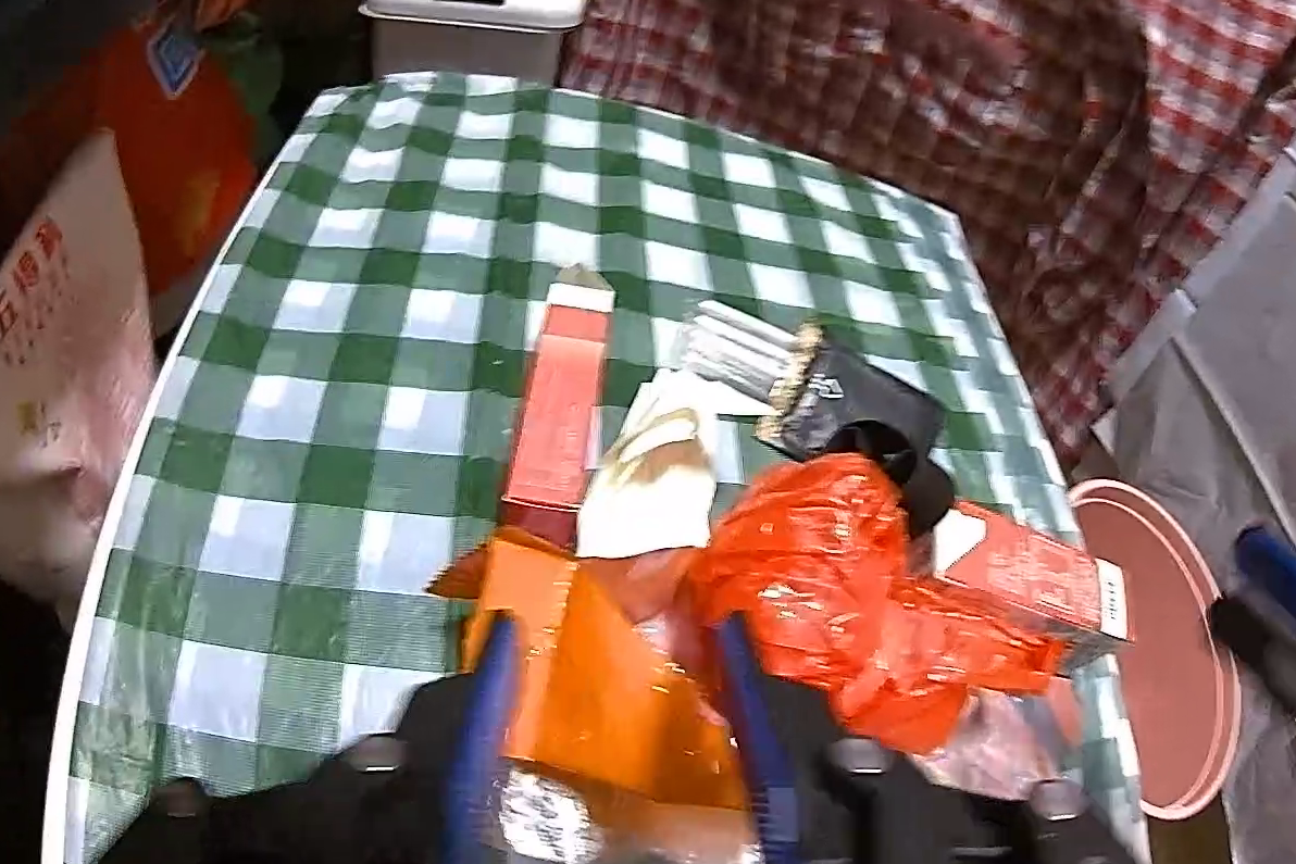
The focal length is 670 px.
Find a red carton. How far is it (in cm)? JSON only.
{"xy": [562, 392], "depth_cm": 23.9}
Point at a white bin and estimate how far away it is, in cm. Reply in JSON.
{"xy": [459, 4], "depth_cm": 45.1}
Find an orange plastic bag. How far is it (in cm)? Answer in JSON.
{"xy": [810, 554], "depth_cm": 18.4}
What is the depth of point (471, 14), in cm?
45.8
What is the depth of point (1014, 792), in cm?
20.5
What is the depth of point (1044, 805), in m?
0.062
